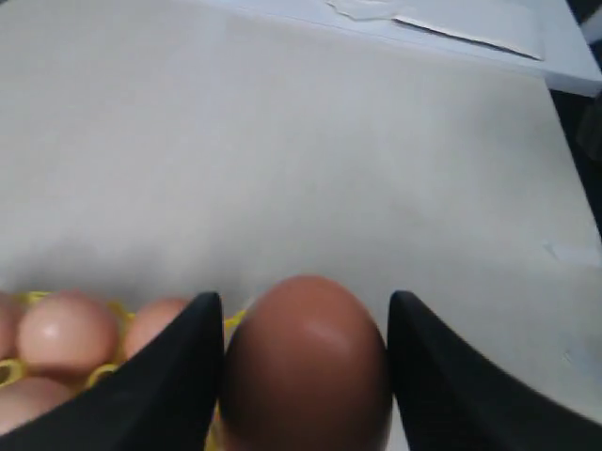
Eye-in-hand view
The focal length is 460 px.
**In terms of depth, which comes first from the camera: the point at (x=145, y=256) or the point at (x=319, y=314)? Answer in a sentence.**
Of the point at (x=145, y=256) and the point at (x=319, y=314), the one in front from the camera's view is the point at (x=319, y=314).

**For this image, determine the depth of the point at (x=444, y=207). A rough figure will do. Answer in a sentence.**
The distance from the camera to the point at (x=444, y=207) is 42 centimetres.

**Not the pixel distance, the real one: how far is the point at (x=21, y=81) from the point at (x=319, y=314)? A rough figure will do. Answer in a sentence.**
Measured in 3D, the distance from the point at (x=21, y=81) to the point at (x=319, y=314) is 49 centimetres.

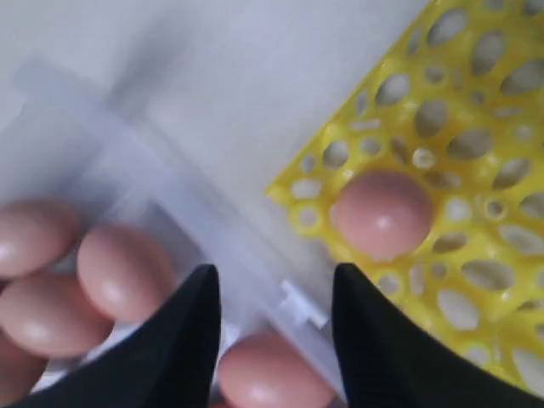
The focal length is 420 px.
**In terms of depth, which comes first from the camera: the point at (x=302, y=192) or the point at (x=18, y=138)? Answer in a sentence.**
Of the point at (x=302, y=192) and the point at (x=18, y=138), the one in front from the camera's view is the point at (x=302, y=192).

**For this image, determine the depth of the point at (x=503, y=354). A rough figure will do. Answer in a sentence.**
The distance from the camera to the point at (x=503, y=354) is 19 centimetres.

**Not the pixel distance, the real one: how far is the point at (x=206, y=105) from the point at (x=302, y=192)? A rough figure will do. Answer in a sentence.**
Measured in 3D, the distance from the point at (x=206, y=105) to the point at (x=302, y=192) is 9 centimetres.

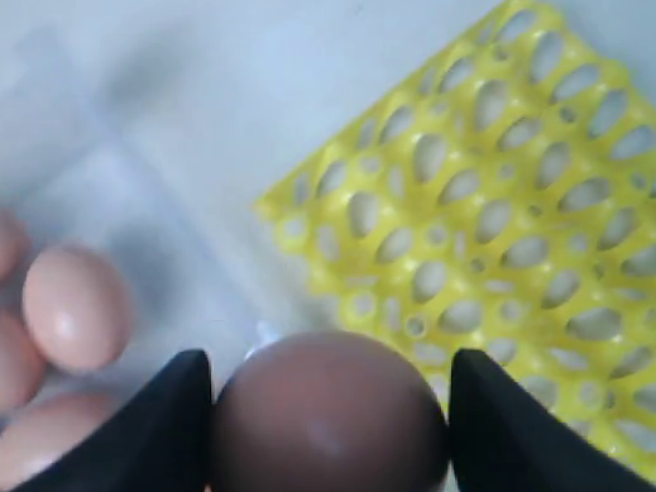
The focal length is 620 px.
**In terms of depth, which comes first from the camera: the point at (x=439, y=409) or the point at (x=485, y=228)? Answer in a sentence.**
Of the point at (x=439, y=409) and the point at (x=485, y=228), the one in front from the camera's view is the point at (x=439, y=409).

**For this image, determine the depth of the point at (x=153, y=58). A rough figure will do. Answer in a sentence.**
The distance from the camera to the point at (x=153, y=58) is 36 centimetres.

**Not the pixel distance, the real one: how far is the point at (x=439, y=409) from the point at (x=153, y=58)? A rough figure will do. Answer in a sentence.**
Measured in 3D, the distance from the point at (x=439, y=409) to the point at (x=153, y=58) is 31 centimetres.

